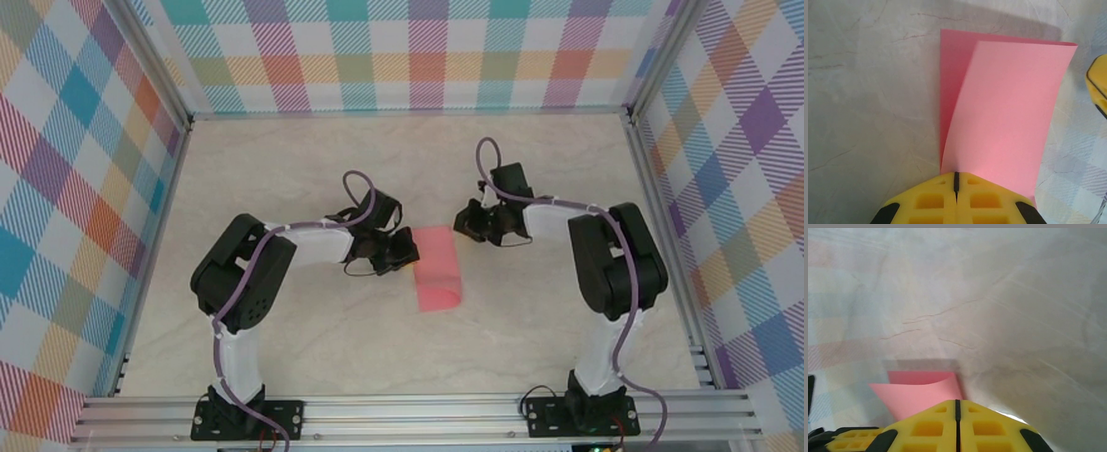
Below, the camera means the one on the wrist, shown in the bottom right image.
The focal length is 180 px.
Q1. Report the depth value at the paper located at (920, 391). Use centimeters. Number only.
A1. 13.1

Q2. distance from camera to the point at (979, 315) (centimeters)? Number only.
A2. 9.7

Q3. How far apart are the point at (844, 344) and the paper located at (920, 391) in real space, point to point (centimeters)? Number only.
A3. 16.9

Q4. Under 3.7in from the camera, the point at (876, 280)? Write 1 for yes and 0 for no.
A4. 0

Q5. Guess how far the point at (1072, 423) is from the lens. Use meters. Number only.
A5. 0.077

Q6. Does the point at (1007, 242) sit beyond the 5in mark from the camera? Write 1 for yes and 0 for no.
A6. 0

